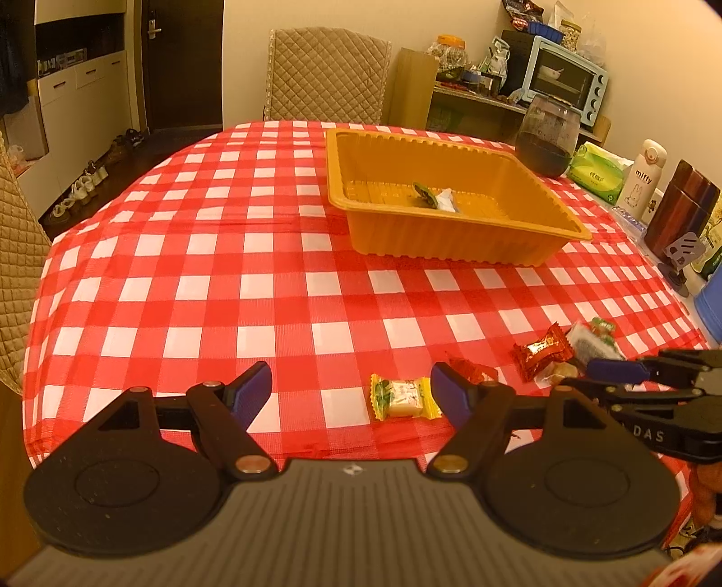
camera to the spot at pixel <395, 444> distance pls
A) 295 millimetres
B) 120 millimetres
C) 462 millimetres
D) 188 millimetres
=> D
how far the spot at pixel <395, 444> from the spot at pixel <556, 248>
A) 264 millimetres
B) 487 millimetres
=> A
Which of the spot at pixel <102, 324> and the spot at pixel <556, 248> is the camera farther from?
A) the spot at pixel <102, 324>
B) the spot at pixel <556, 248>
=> B
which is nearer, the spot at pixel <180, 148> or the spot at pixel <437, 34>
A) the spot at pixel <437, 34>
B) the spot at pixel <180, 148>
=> A
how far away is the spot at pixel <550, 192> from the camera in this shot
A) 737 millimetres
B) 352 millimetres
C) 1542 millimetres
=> B
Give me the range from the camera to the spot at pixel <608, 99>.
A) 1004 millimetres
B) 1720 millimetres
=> A
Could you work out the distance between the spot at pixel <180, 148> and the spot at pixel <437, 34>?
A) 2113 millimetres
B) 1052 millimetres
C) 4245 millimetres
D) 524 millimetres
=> A
